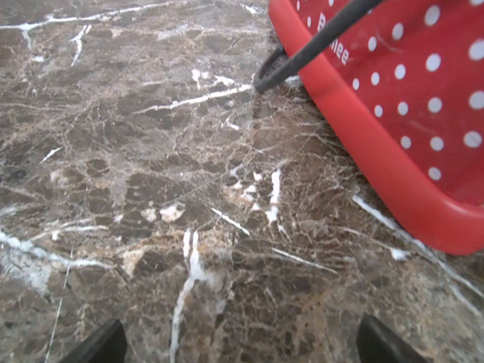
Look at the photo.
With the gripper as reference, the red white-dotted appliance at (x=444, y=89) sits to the right.
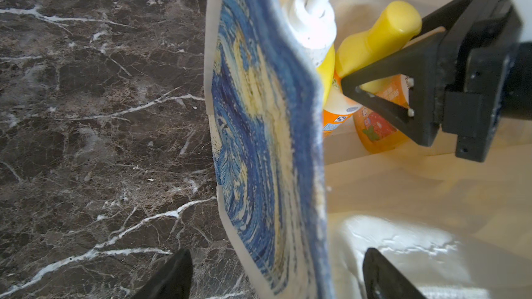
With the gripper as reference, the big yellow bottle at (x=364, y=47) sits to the right.
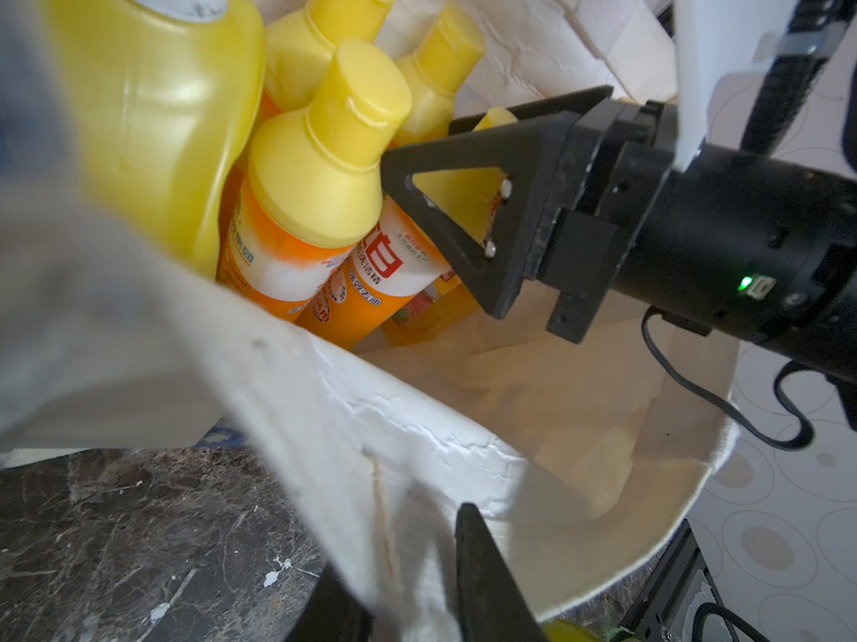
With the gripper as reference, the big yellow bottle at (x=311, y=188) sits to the left.
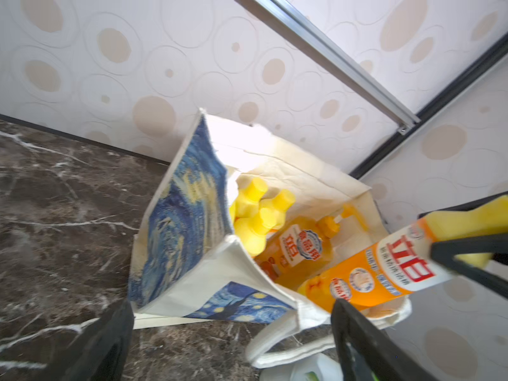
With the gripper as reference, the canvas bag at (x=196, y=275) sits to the left.
